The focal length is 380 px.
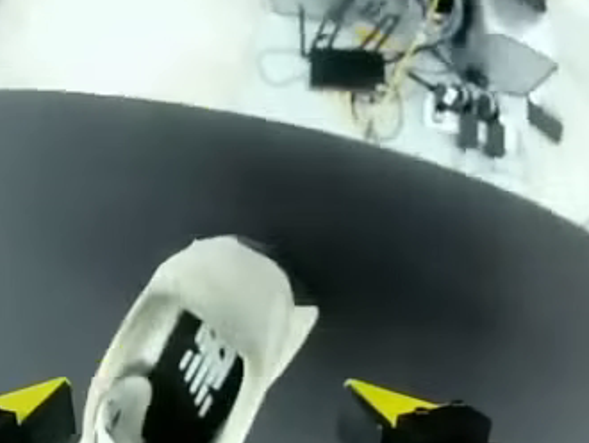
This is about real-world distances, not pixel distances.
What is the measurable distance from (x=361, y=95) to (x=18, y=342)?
2.943ft

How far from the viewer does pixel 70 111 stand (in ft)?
0.865

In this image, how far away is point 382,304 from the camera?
23.8cm

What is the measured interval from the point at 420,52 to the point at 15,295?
3.309 ft

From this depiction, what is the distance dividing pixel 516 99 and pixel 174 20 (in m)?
1.089

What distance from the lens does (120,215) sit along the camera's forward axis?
250mm

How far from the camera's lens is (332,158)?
0.252 metres

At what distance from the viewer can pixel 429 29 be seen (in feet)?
2.855

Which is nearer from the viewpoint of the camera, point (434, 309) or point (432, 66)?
point (434, 309)

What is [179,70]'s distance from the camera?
1061 mm

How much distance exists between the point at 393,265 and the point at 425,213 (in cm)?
4.1

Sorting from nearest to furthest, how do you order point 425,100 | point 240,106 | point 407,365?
point 407,365
point 425,100
point 240,106

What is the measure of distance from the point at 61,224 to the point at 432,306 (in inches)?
10.93

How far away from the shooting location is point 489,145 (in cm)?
86.6

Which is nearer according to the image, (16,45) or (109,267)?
(109,267)

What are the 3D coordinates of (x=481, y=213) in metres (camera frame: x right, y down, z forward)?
(0.133, -0.007, 0.245)

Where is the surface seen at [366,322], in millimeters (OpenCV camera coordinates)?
(49, 64, 237)

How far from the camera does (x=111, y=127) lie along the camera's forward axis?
0.259 m

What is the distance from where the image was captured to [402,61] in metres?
0.910

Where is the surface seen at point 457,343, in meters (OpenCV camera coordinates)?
(0.116, 0.080, 0.233)

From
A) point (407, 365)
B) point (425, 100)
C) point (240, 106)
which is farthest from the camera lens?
point (240, 106)

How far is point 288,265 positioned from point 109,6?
137.2 cm

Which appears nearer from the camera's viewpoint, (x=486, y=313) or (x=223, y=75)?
(x=486, y=313)
